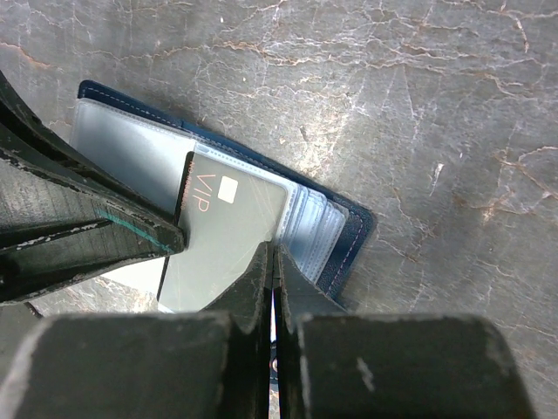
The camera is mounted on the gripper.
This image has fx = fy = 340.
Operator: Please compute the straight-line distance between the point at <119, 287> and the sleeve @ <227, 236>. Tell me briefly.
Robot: That's roughly 103 millimeters.
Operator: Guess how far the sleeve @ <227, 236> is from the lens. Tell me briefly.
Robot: Approximately 164 millimeters.
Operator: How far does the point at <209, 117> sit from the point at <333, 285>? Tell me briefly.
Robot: Estimated: 100 millimeters.
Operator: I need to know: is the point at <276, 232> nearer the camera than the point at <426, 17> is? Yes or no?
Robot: No
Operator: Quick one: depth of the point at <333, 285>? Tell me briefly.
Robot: About 154 millimeters.
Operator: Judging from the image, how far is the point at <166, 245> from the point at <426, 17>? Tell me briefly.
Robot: Roughly 144 millimeters.
